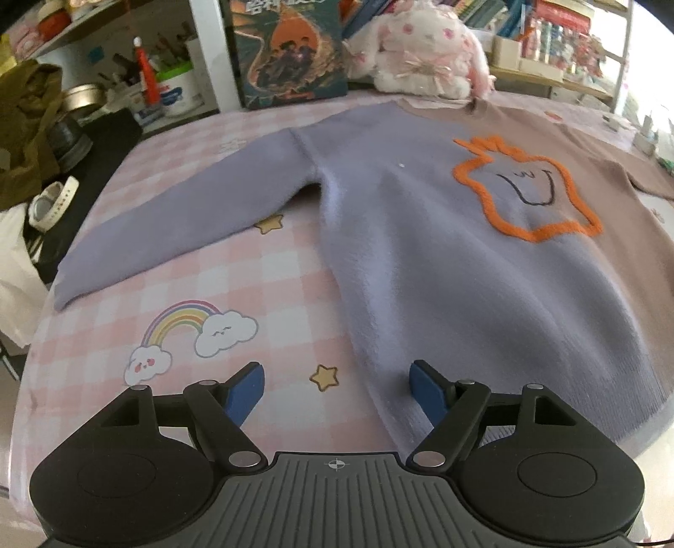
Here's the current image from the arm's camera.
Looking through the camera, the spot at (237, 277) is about 22 cm away.
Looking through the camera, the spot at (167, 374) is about 18 cm away.
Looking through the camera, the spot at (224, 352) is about 18 cm away.
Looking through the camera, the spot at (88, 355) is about 19 cm away.
